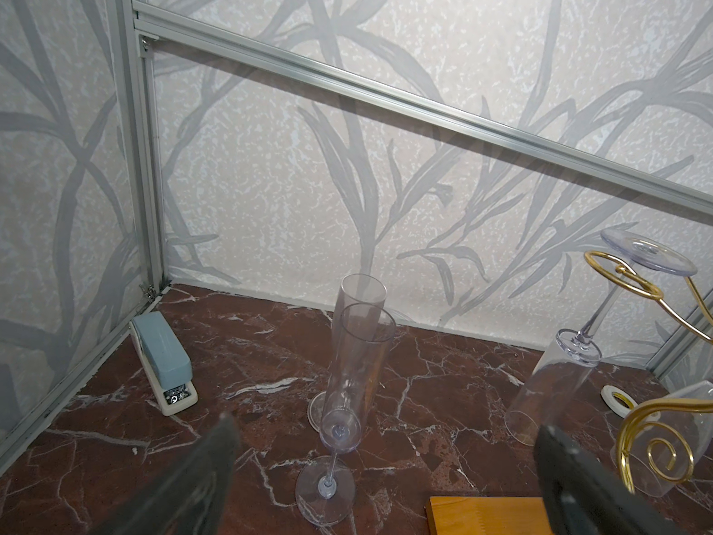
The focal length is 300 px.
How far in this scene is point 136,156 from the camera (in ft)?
1.668

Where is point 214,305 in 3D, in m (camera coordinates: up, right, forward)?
(-0.066, -0.253, 0.581)

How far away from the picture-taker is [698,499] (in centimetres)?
44.6

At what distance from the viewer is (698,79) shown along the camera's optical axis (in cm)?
45.6

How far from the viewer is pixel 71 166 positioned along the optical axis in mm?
422

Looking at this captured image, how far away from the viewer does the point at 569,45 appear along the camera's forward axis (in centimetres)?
44.5

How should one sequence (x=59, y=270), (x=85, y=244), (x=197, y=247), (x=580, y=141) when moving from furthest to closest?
(x=197, y=247)
(x=580, y=141)
(x=85, y=244)
(x=59, y=270)

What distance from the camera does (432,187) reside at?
1.825 feet

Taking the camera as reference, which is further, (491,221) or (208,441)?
(491,221)

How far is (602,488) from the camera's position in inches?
2.43

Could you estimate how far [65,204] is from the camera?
1.390 ft

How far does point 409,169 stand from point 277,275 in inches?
12.98

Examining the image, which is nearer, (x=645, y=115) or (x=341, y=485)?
(x=341, y=485)

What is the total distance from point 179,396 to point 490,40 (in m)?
0.644

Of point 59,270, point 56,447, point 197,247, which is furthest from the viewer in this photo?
point 197,247

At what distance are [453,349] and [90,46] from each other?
0.706 meters

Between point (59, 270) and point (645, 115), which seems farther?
point (645, 115)

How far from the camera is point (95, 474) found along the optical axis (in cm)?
34.4

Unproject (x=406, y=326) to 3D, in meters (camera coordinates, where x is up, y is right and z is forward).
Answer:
(-0.118, 0.110, 0.647)

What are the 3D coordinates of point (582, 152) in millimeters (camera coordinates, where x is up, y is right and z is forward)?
(180, 380, 479)

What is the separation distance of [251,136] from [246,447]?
1.416ft

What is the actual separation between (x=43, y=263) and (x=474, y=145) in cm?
63.0

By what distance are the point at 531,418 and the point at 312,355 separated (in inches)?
13.35
